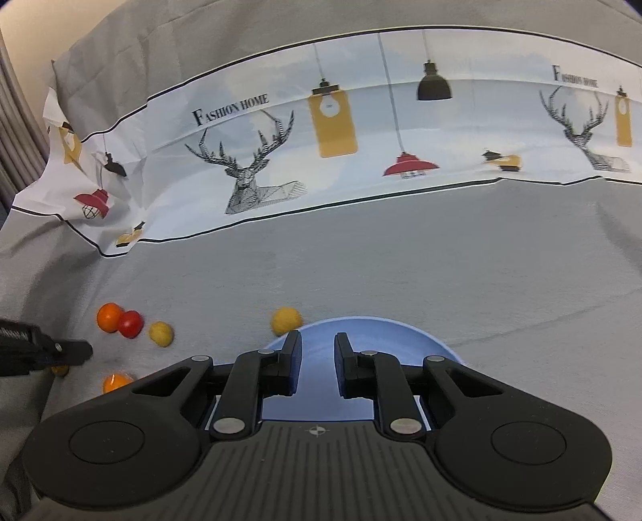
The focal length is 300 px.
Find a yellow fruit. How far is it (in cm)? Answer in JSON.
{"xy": [286, 319], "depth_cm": 26.5}
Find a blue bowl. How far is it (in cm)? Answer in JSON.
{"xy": [361, 332], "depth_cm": 23.7}
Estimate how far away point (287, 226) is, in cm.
36.9
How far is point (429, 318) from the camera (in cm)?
24.8
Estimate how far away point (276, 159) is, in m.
0.466
